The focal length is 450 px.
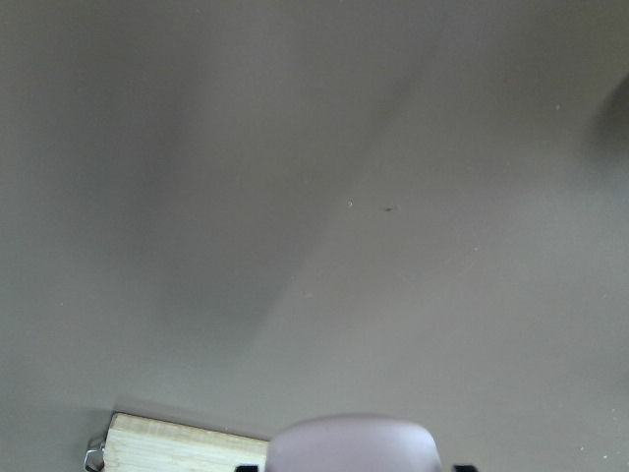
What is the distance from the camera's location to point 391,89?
224mm

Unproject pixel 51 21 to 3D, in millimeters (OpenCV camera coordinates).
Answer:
(-119, -97, 204)

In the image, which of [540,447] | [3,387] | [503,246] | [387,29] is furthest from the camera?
[540,447]

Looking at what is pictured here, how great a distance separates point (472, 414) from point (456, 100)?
0.334 meters

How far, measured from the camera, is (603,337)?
1.164 feet

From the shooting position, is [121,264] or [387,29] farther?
[121,264]

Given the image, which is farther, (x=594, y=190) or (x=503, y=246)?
(x=503, y=246)

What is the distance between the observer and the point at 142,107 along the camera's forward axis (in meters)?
0.232

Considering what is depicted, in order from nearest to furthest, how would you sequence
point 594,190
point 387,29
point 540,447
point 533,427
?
point 387,29 < point 594,190 < point 533,427 < point 540,447

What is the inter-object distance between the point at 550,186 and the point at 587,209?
0.106 ft

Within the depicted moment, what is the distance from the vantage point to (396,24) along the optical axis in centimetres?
20.3

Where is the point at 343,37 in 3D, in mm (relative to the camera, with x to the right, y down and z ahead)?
(13, -90, 207)

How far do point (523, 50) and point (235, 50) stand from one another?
13.3 centimetres

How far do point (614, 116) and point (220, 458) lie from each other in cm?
45.9

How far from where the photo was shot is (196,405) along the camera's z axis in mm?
441

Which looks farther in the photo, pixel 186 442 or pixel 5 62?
pixel 186 442

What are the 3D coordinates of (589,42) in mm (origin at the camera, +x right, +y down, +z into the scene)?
(124, -87, 206)

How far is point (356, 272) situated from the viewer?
1.021ft

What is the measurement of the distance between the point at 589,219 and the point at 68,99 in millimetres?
301

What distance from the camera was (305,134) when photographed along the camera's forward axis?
24.1cm

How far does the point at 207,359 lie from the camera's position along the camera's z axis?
1.270 ft

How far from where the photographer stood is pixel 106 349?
0.380 m

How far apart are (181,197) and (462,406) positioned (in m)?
0.329
